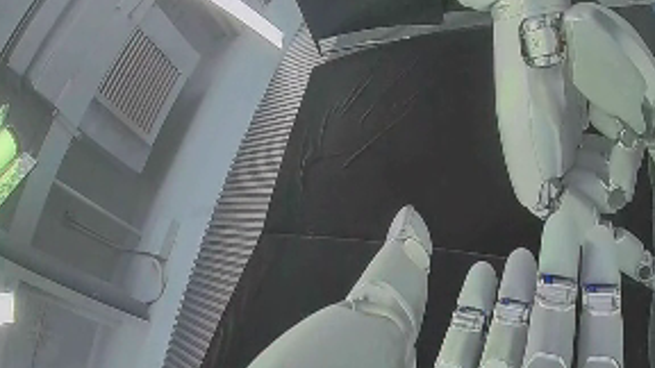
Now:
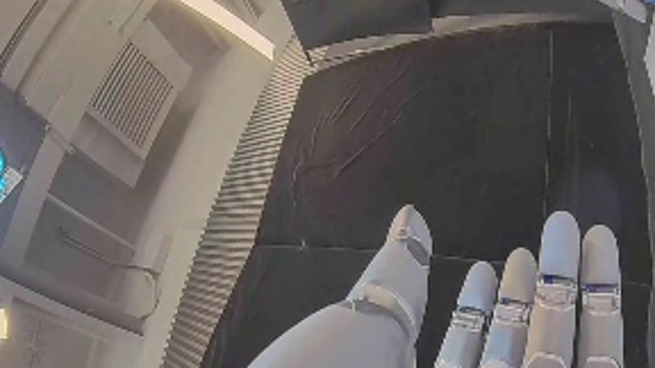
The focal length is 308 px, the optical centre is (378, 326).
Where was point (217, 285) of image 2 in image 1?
[222, 271]
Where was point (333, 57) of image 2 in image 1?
[342, 48]
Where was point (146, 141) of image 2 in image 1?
[153, 128]
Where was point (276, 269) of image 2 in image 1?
[284, 257]
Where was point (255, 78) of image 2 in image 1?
[264, 66]
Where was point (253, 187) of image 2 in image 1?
[261, 175]
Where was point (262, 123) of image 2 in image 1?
[271, 112]
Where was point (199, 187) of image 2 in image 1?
[206, 174]
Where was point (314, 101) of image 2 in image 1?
[324, 90]
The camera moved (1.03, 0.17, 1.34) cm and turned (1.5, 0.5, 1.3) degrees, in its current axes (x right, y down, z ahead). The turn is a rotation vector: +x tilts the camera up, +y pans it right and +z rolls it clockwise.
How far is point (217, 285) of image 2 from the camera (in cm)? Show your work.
In image 1: (222, 271)
Lens distortion: too large to triangulate
Estimated depth ≈ 119.7 cm
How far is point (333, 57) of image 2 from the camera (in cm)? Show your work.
In image 1: (342, 48)
Lens distortion: too large to triangulate
Estimated depth ≈ 122.9 cm
